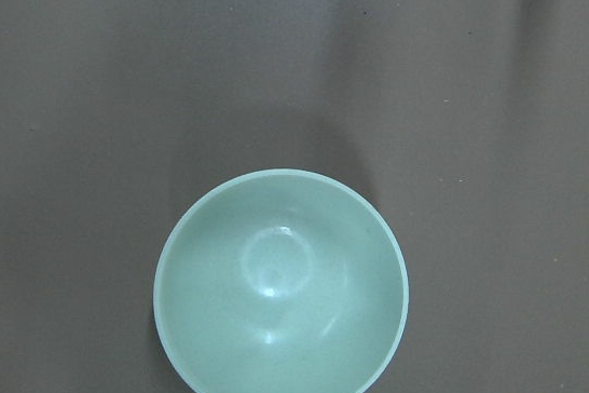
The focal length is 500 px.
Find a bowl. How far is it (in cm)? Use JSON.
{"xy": [281, 286], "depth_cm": 31.4}
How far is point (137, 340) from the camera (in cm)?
31.7
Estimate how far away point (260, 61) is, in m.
0.32
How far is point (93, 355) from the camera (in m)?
0.32
